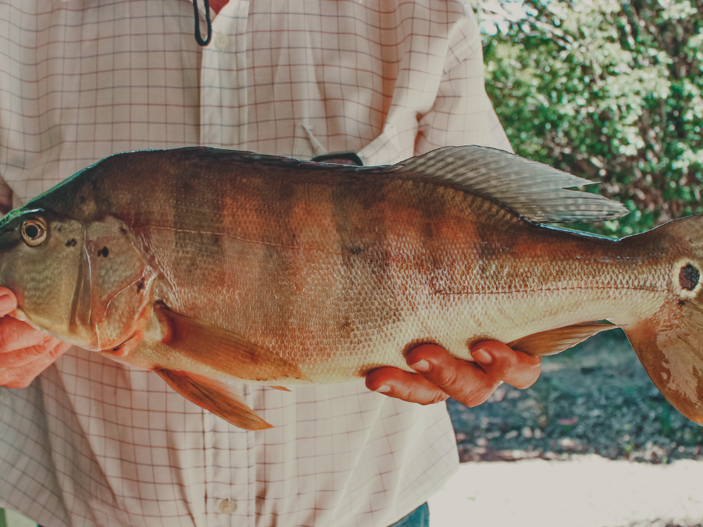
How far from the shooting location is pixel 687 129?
6.49m

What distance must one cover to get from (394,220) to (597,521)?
4810 mm

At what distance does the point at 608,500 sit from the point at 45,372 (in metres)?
4.91

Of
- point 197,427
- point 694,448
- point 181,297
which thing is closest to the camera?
point 181,297

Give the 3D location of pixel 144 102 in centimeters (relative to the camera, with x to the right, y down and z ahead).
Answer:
(-52, -41, 165)

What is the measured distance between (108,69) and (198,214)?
803mm

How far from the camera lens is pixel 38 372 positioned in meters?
1.48

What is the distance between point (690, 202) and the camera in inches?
270

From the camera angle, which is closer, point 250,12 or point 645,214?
point 250,12

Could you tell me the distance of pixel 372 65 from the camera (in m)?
1.71

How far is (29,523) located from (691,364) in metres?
2.94

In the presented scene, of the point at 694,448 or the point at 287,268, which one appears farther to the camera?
the point at 694,448

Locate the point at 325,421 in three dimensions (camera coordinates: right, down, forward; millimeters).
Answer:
(-67, 403, 1660)

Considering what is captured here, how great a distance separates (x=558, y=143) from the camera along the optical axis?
7081mm

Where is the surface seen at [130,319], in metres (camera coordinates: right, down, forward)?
(-0.37, 0.10, 1.11)

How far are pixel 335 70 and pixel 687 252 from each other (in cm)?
96

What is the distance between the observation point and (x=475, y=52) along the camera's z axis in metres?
1.69

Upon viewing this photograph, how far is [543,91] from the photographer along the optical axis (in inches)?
267

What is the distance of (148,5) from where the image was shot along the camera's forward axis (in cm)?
168

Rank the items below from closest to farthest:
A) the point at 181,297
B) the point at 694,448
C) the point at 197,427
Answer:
1. the point at 181,297
2. the point at 197,427
3. the point at 694,448

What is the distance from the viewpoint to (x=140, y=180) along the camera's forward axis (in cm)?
112

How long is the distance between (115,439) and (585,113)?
6.23m

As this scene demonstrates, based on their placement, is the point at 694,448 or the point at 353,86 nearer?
the point at 353,86
